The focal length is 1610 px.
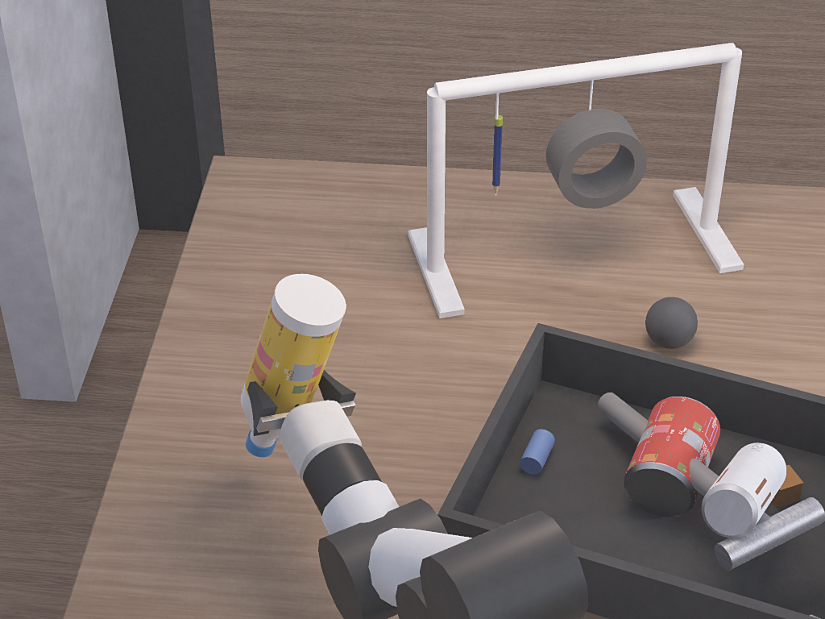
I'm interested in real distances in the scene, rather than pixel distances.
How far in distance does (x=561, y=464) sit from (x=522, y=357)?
0.396 feet

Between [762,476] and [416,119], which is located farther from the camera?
[416,119]

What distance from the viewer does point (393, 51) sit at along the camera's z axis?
11.640 feet

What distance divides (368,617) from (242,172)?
838 mm

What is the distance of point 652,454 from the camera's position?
1608 millimetres

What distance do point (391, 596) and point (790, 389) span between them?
0.533 metres

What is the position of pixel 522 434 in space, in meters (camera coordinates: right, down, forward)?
(0.118, 0.133, 1.730)

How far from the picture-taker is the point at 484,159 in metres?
3.236

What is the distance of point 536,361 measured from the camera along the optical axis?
68.84 inches

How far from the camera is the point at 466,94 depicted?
176.8cm

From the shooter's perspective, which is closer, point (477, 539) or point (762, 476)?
point (477, 539)

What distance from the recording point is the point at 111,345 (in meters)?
2.821

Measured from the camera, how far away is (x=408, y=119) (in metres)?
3.346

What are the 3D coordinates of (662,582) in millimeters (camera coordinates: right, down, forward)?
(230, 251, 1484)

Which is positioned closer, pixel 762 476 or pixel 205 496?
pixel 762 476

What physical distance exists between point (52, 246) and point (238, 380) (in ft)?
2.742

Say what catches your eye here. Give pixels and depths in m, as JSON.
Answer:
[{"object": "ball", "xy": [671, 322], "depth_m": 1.797}, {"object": "can", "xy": [671, 456], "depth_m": 1.602}]

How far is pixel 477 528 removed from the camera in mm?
1538
